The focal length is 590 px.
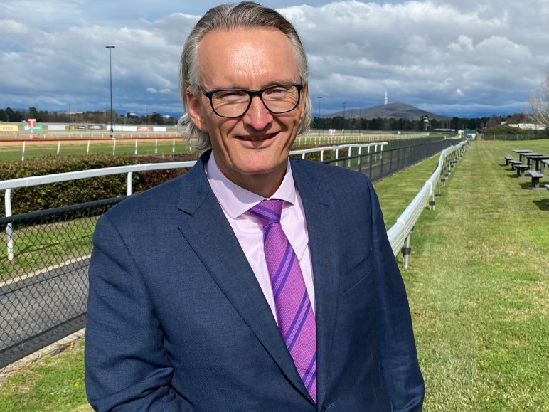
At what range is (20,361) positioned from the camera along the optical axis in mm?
4441

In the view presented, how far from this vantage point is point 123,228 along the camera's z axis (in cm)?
124

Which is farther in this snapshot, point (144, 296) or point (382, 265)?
point (382, 265)

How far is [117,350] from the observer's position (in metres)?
1.16

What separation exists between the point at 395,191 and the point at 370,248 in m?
13.9

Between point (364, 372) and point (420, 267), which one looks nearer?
point (364, 372)

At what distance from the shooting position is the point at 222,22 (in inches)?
51.9

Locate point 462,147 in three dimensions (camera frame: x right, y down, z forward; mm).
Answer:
(13032, -4049, 39558)

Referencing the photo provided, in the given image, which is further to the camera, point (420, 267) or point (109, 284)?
point (420, 267)

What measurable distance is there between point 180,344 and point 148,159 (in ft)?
52.2

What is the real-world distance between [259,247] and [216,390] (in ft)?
1.06

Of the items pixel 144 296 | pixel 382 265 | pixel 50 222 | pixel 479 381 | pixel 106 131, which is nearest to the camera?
pixel 144 296

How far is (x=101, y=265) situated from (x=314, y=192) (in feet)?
1.74

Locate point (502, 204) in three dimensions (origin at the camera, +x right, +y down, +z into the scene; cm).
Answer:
(512, -3, 1274)

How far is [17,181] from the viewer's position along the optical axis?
5.54 m

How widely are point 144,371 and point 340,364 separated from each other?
0.42 metres

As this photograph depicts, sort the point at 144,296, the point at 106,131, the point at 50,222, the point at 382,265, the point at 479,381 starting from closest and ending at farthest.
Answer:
the point at 144,296 → the point at 382,265 → the point at 479,381 → the point at 50,222 → the point at 106,131

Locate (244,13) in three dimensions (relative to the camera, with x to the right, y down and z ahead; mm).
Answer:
(-64, -428, 1321)

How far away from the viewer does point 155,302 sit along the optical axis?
1205 millimetres

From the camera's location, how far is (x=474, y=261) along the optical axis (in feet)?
23.5

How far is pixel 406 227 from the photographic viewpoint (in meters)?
5.97

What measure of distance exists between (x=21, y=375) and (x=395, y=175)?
17602mm

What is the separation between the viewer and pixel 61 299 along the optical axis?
5.80 metres
